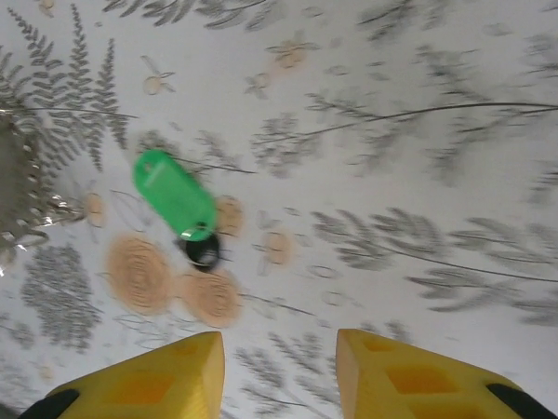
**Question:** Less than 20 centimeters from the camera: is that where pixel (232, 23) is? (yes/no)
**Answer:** Yes.

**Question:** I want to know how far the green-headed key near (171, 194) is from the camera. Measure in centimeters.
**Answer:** 15.9 centimeters.

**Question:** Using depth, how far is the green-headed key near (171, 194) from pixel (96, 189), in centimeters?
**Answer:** 4.8 centimeters.

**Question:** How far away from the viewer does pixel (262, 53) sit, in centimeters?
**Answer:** 14.0 centimeters.

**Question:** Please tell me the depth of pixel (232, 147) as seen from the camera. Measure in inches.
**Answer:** 5.9 inches.

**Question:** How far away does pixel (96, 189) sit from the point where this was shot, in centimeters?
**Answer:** 17.9 centimeters.

